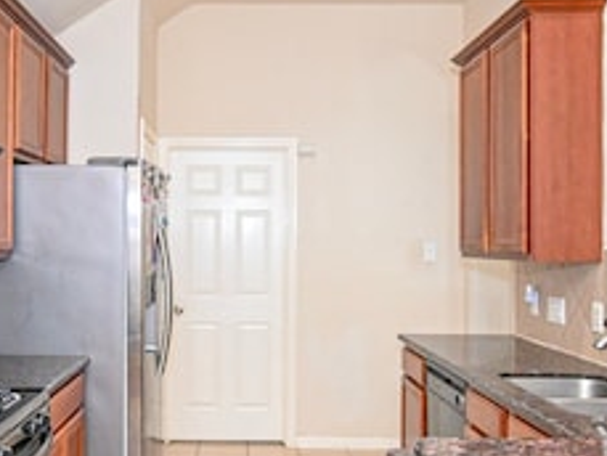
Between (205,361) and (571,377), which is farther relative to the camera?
(205,361)

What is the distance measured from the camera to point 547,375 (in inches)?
116

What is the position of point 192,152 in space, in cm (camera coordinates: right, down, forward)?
(-76, -50, 502)

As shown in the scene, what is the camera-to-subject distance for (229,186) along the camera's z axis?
5.03 meters

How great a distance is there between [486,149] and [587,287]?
2.56 ft

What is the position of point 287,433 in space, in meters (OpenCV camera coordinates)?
(-0.13, 1.37, 5.03)

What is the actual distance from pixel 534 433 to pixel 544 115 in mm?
1395

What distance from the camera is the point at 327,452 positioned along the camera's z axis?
497 centimetres

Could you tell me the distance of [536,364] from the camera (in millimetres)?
3175

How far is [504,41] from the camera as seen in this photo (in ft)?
11.1

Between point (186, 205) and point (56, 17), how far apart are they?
1541mm

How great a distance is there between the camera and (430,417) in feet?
11.1

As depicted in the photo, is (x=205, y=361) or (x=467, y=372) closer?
(x=467, y=372)

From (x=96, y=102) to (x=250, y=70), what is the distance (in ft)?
4.10

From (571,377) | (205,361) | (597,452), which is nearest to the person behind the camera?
(597,452)

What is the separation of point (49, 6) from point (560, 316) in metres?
2.88

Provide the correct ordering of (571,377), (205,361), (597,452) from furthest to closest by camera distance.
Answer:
(205,361)
(571,377)
(597,452)

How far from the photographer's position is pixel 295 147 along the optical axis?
505 cm

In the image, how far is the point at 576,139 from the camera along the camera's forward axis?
3116mm

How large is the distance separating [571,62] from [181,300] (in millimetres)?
2881

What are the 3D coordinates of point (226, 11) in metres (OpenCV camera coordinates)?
(-0.53, -1.43, 5.05)

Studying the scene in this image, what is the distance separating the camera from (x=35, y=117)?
3.35 meters
